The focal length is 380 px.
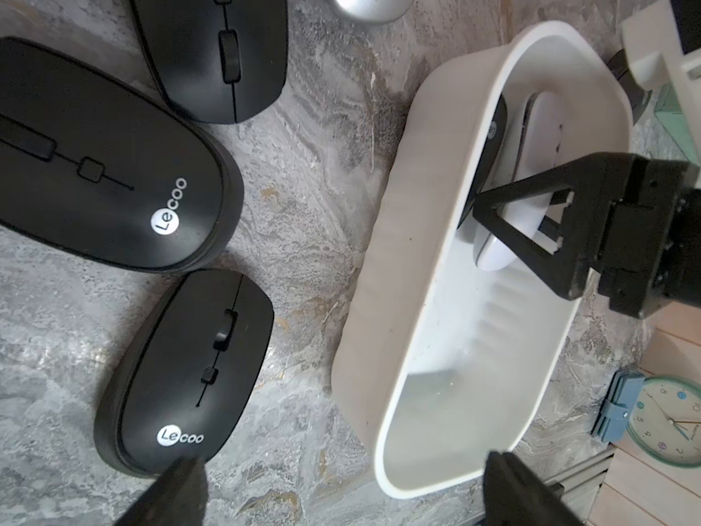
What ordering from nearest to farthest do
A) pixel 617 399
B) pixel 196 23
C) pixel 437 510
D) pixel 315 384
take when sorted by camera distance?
pixel 196 23
pixel 315 384
pixel 437 510
pixel 617 399

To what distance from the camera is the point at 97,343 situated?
16.4 centimetres

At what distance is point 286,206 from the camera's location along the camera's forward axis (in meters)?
0.195

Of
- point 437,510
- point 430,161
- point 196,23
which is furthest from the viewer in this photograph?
point 437,510

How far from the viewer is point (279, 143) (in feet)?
0.601

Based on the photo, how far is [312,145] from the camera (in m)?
0.193

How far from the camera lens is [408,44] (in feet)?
0.679

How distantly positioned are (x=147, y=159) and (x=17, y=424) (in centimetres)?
11.9

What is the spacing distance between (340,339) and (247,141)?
0.417 feet

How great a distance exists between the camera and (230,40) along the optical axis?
0.444 ft

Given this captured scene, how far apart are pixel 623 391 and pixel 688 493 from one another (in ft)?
0.767

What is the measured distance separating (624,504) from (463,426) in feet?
2.173

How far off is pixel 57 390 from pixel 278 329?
100 mm

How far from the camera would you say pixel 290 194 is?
7.63 inches

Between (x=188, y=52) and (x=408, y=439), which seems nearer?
(x=188, y=52)

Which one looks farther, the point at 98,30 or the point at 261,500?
the point at 261,500

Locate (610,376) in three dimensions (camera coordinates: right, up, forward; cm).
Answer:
(38.1, -15.5, 57.4)

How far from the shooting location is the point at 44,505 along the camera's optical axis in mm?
171

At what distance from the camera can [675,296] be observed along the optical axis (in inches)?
6.67

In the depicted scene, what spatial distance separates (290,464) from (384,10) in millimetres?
251

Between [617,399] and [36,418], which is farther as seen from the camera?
[617,399]

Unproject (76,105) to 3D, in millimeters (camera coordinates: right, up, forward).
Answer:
(-87, 47, 118)

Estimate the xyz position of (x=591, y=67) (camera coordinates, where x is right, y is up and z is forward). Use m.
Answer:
(0.125, 0.096, 0.199)
